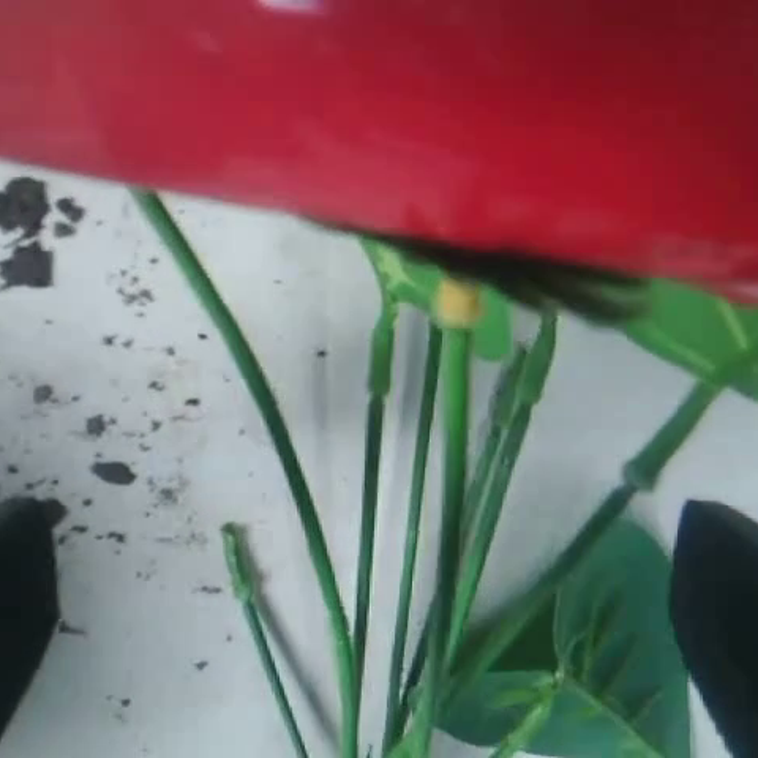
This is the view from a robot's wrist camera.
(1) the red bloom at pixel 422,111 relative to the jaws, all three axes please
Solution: right by 0.1 inches / up by 2.7 inches / back by 2.0 inches
